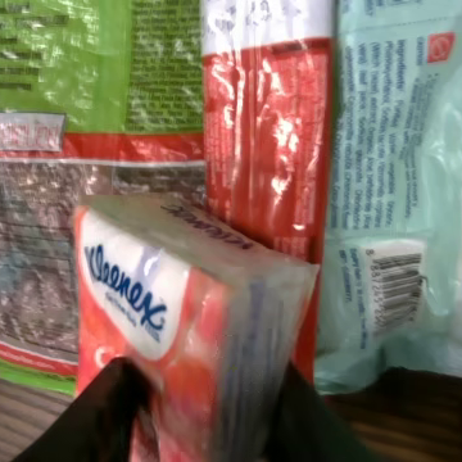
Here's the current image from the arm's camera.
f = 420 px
[request] Can you confirm the green packet at [445, 59] lies to the right of the end effector?
1. Yes
2. No
[reply] 1. Yes
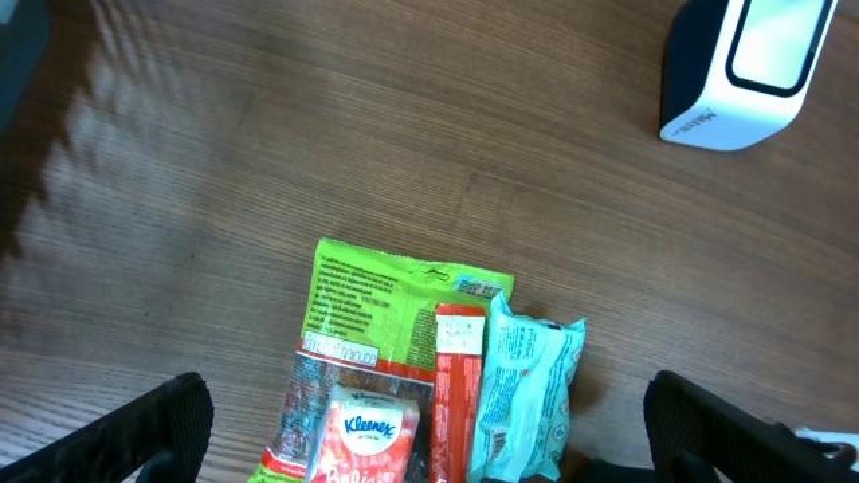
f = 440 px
[request] Can you confirm the red packet at [461, 319] lies to the right of the end effector?
1. No
2. Yes
[reply] 2. Yes
